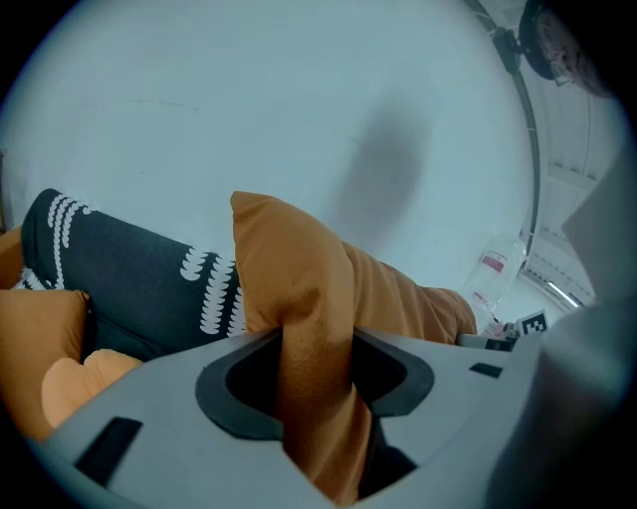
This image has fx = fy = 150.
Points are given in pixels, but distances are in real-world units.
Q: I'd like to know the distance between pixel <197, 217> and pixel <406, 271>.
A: From pixel <197, 217> to pixel <406, 271> it is 63.2 cm.
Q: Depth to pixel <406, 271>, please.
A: The camera depth at pixel <406, 271> is 48.9 cm.
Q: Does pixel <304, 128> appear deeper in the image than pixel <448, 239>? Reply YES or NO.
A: NO
